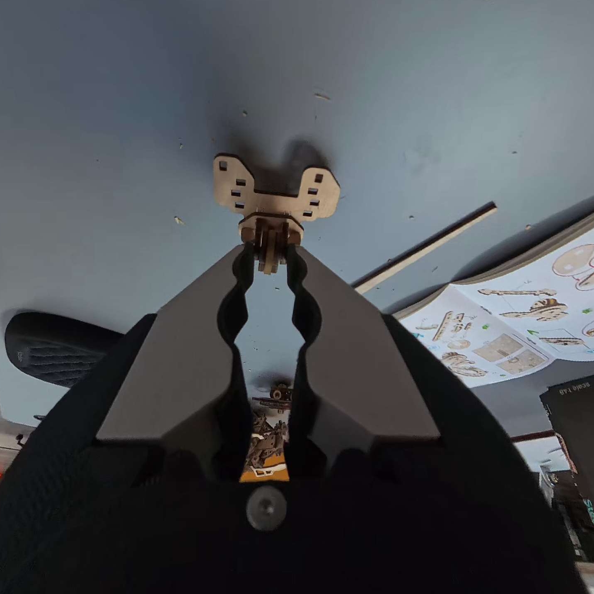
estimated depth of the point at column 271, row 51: 0.116 m
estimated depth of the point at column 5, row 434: 3.855 m
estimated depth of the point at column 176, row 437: 0.065 m
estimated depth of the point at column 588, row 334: 0.238 m
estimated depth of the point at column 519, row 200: 0.168 m
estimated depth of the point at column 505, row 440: 0.068 m
